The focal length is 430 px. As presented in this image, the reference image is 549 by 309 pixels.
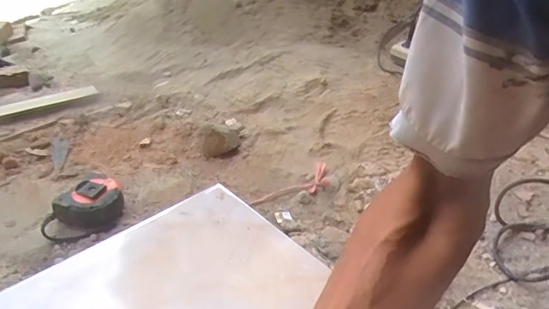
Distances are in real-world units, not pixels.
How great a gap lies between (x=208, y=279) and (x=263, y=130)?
50.4 cm

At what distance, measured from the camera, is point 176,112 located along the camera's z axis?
982 millimetres

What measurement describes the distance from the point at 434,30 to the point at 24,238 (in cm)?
61.2

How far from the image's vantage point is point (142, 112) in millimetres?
986

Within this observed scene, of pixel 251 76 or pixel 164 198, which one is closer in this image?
pixel 164 198

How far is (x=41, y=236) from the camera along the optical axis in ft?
2.022

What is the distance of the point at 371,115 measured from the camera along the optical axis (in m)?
0.895

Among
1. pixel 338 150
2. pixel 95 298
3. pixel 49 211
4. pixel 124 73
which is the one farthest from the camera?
pixel 124 73

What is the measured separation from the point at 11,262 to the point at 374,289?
537mm

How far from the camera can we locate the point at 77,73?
46.30 inches

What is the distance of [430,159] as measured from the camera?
1.047 feet

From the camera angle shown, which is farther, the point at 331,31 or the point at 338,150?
the point at 331,31

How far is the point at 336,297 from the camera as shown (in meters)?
0.272

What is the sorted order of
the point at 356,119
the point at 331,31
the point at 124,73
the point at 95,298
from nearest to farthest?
the point at 95,298, the point at 356,119, the point at 124,73, the point at 331,31

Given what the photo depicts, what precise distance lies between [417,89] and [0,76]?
1159 millimetres

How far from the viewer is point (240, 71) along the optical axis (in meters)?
1.096

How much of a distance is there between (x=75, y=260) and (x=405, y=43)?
3.033 feet

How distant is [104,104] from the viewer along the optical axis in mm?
995

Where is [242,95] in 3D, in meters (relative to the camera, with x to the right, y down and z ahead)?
(-0.075, -0.139, 1.016)

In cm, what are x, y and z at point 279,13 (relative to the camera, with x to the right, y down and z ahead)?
(1.3, -40.7, 125.3)

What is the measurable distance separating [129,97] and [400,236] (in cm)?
86.7

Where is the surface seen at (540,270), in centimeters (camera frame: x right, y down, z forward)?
(32.9, 14.3, 53.4)
